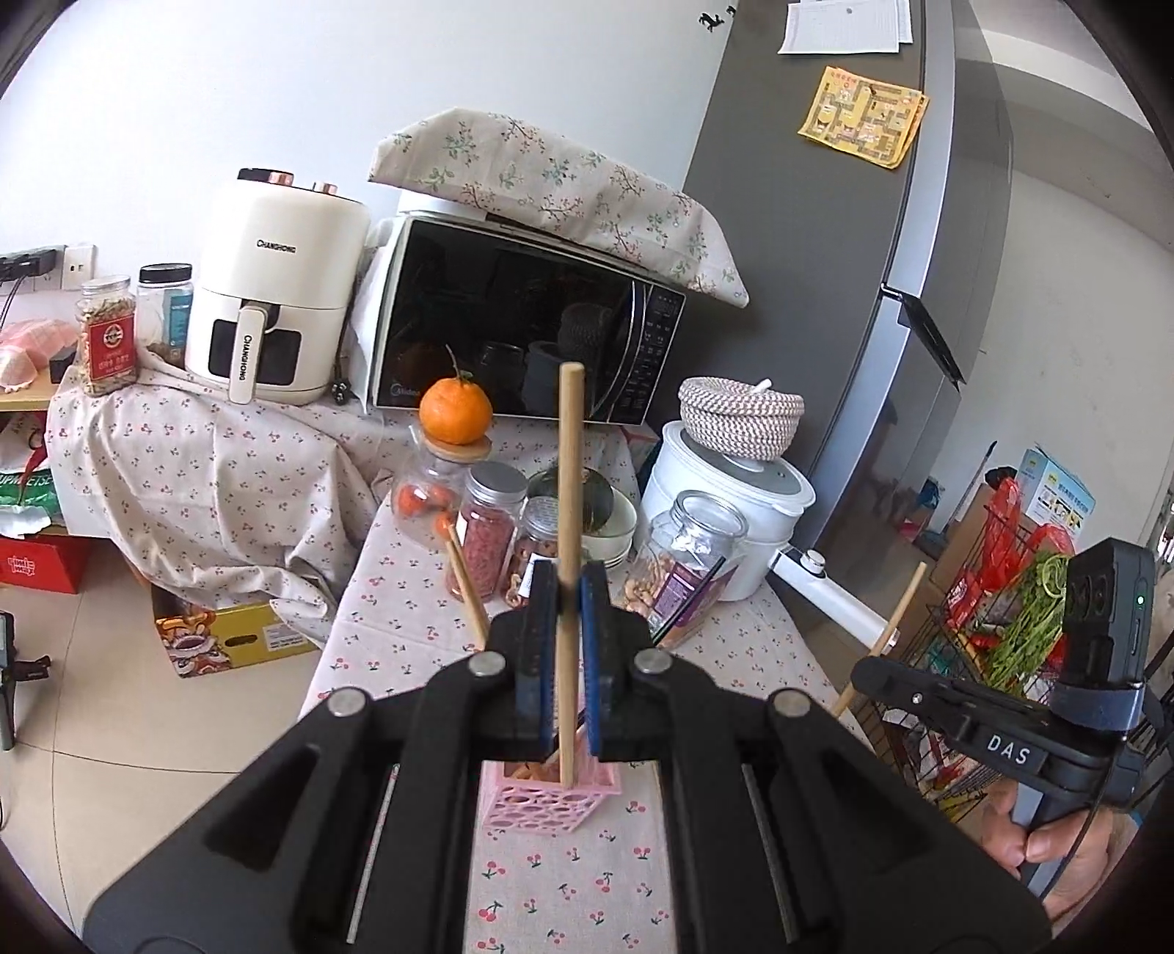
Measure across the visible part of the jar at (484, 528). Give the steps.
True span ≈ 5.6 cm
Opposite edges: (457, 521), (513, 536)
Span in the image = √((513 - 457)² + (536 - 521)²) = 58 px
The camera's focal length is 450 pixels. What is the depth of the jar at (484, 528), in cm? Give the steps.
Depth = focal length · true span / span in the image = 450 · 5.6 / 58 = 43.4 cm
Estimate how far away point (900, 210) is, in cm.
49.9
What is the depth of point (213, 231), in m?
0.38
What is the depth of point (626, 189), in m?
0.52
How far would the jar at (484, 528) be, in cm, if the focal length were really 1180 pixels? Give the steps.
Depth = focal length · true span / span in the image = 1180 · 5.6 / 58 = 113.9 cm
